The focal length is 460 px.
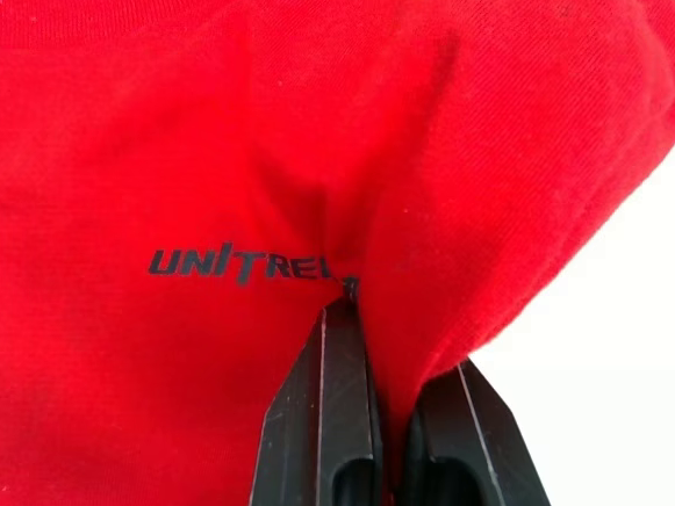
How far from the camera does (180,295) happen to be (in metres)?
0.100

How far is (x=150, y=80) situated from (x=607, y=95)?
0.308ft

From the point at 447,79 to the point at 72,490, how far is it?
0.359 feet

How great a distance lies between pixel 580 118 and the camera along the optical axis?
0.056 metres

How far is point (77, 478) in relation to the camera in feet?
0.318

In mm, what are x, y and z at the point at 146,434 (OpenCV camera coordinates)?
(-41, 39, 97)

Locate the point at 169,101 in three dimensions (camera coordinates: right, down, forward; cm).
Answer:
(-3.9, -3.5, 10.5)

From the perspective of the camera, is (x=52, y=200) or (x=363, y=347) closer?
(x=363, y=347)

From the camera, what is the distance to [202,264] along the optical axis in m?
0.100

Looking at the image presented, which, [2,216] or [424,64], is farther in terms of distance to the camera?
[2,216]

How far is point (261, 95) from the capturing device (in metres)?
0.094

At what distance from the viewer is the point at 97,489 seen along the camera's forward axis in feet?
0.317

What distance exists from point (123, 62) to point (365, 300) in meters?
0.087

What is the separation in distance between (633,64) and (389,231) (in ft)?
0.130

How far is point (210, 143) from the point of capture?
0.103 metres

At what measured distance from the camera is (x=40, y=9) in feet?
0.380

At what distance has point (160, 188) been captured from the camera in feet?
0.340

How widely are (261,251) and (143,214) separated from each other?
29mm

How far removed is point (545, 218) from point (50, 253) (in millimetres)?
102

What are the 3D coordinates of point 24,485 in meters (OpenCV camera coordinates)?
(-0.067, 0.050, 0.098)

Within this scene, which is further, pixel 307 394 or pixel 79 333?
pixel 79 333
